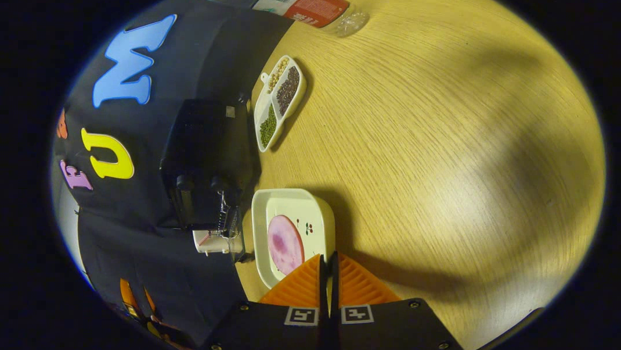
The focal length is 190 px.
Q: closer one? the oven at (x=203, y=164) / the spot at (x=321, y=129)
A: spot at (x=321, y=129)
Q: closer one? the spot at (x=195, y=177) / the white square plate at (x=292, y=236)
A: white square plate at (x=292, y=236)
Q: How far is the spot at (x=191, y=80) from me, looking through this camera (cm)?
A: 36.6
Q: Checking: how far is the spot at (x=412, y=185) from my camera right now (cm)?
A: 10.5
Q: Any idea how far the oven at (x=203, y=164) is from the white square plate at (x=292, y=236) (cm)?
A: 21.5
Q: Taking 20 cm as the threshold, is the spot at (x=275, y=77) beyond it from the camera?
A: yes
